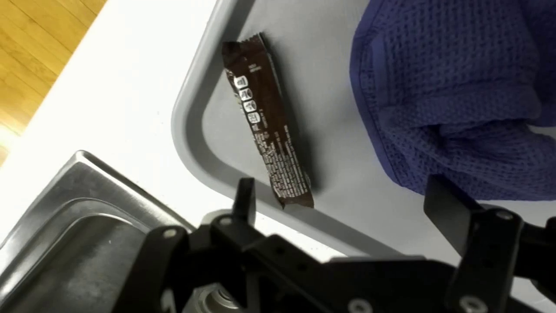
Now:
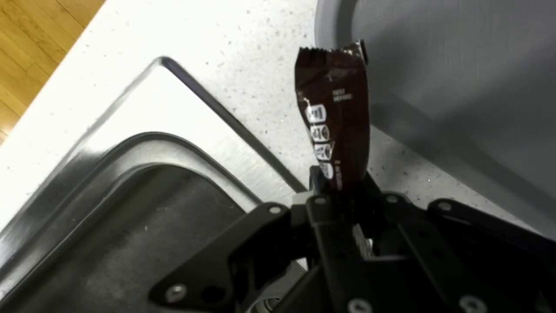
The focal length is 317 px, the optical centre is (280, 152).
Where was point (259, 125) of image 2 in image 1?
[158, 191]
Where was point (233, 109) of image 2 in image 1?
[137, 181]
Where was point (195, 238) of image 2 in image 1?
hidden
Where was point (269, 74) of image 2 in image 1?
[156, 159]
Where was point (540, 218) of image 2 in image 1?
[346, 248]
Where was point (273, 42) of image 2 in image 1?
[154, 140]
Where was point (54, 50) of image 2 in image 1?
[28, 59]
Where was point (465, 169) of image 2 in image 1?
[290, 220]
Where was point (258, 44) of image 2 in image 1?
[144, 142]
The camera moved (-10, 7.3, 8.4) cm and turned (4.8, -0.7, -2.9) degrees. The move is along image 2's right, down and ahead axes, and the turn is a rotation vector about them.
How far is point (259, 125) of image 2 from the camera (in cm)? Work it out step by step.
Same point in image 1: (158, 191)
Lens distortion: small
With the camera's turn undone = (158, 191) rotated by (-4.8, 0.7, 2.9) degrees = (158, 212)
Disparity in x = 158 - 259 = -101 px
Pixels from centre = 158 - 280 = -122 px
Depth = (focal length * move right - pixels from centre * move ahead) / disparity = (317 * (-10) - (-122) * 8.4) / (-101) = (-3170 - (-1024.8)) / (-101) = -2145.2 / (-101) = 21.2 cm
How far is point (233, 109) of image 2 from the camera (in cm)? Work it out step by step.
Same point in image 1: (137, 181)
Lens distortion: small
With the camera's turn undone = (137, 181) rotated by (-4.8, 0.7, 2.9) degrees = (138, 201)
Disparity in x = 138 - 233 = -95 px
Pixels from centre = 138 - 280 = -142 px
Depth = (focal length * move right - pixels from centre * move ahead) / disparity = (317 * (-10) - (-142) * 8.4) / (-95) = (-3170 - (-1192.8)) / (-95) = -1977.2 / (-95) = 20.8 cm
